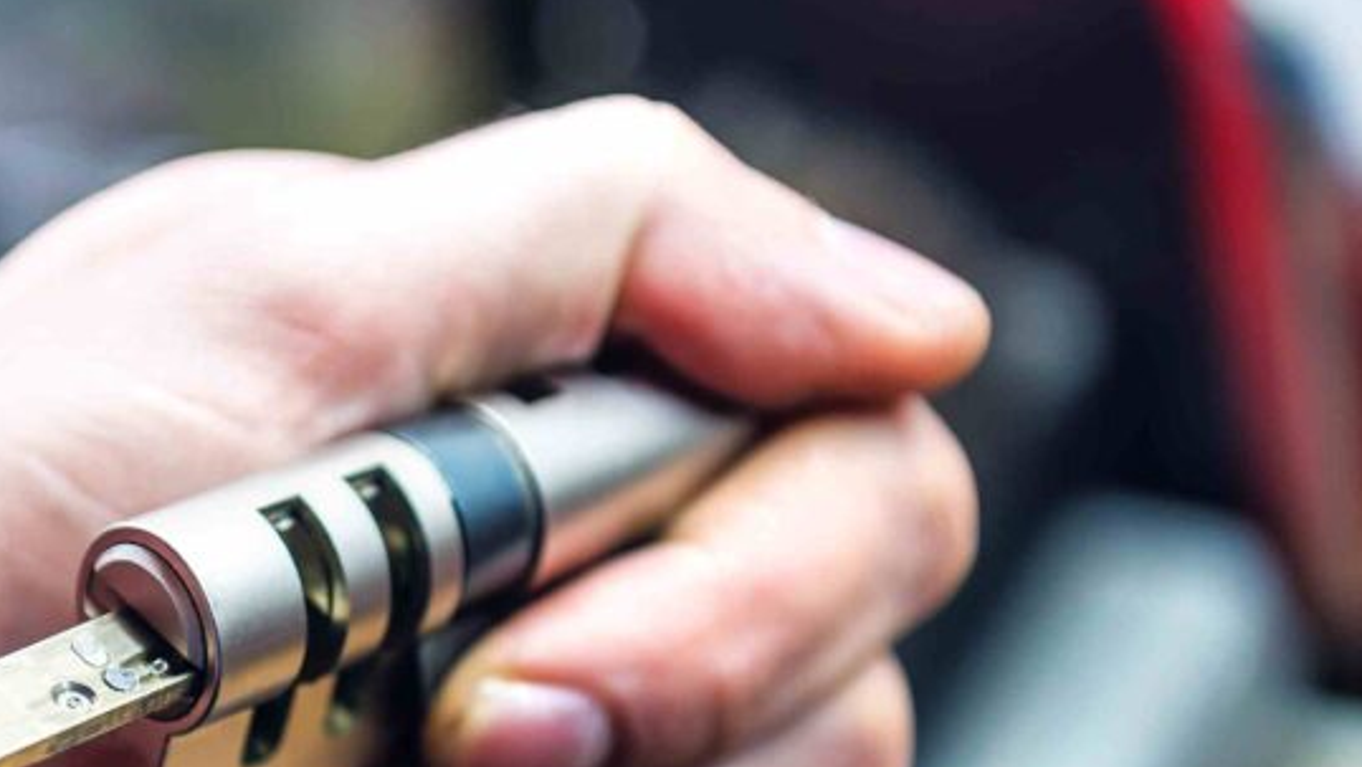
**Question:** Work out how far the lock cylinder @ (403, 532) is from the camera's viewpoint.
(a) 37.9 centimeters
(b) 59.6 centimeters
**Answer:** (a)

